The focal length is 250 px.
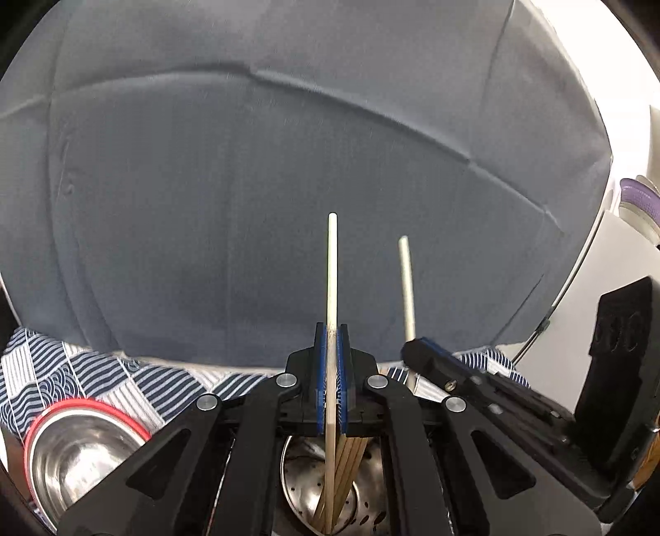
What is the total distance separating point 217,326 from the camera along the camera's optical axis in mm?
246

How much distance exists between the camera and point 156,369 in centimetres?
24.7

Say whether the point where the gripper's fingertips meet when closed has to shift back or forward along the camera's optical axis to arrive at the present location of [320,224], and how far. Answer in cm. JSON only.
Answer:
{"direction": "forward", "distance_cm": 7.9}

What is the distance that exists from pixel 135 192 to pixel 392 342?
1.147 ft

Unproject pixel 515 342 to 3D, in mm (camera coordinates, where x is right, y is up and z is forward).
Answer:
(512, -201, 534)

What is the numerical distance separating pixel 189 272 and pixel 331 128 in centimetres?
16.8

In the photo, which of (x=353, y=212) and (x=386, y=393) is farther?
(x=353, y=212)

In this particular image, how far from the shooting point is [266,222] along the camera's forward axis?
0.197 m

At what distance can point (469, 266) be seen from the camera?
0.968 feet

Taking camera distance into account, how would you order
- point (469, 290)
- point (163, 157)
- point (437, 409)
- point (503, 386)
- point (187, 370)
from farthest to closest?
point (469, 290) → point (187, 370) → point (163, 157) → point (503, 386) → point (437, 409)

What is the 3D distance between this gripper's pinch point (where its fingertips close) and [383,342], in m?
0.231

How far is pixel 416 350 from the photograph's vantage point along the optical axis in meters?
0.136

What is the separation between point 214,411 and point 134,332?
0.249m

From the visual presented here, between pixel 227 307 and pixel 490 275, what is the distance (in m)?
0.351

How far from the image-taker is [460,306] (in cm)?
34.4

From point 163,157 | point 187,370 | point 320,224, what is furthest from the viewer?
point 187,370

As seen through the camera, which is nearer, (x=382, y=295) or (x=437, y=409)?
(x=437, y=409)

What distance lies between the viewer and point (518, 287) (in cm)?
37.6

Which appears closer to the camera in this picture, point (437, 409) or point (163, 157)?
point (437, 409)

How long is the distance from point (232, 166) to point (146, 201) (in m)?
0.076

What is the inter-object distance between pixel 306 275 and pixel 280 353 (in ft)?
0.397

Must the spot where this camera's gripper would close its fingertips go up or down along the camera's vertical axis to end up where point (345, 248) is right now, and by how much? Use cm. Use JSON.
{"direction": "up", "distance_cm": 5.3}

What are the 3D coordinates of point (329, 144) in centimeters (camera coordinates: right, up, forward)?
(0.1, 9.2, 17.3)

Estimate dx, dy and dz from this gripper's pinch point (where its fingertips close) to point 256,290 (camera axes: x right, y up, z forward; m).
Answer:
(-0.067, 0.014, 0.101)

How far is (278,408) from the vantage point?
0.220 feet

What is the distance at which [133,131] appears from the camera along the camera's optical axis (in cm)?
12.4

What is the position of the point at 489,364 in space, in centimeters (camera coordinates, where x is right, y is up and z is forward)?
(34.4, -20.6, 43.6)
